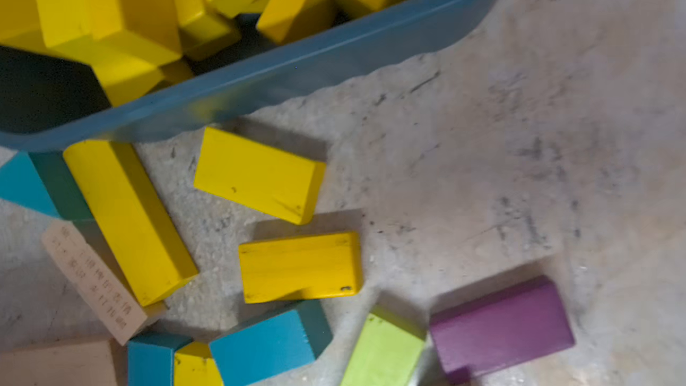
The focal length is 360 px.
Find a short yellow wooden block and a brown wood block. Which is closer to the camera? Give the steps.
Short yellow wooden block: at (310, 267), depth ≈ 17.3 cm
Brown wood block: at (73, 369), depth ≈ 20.2 cm
Compare the depths: 17.3 < 20.2
Closer: short yellow wooden block
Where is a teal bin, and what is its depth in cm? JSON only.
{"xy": [31, 101], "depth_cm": 15.9}
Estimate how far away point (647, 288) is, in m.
0.162
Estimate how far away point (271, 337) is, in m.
0.168
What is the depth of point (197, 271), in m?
0.197
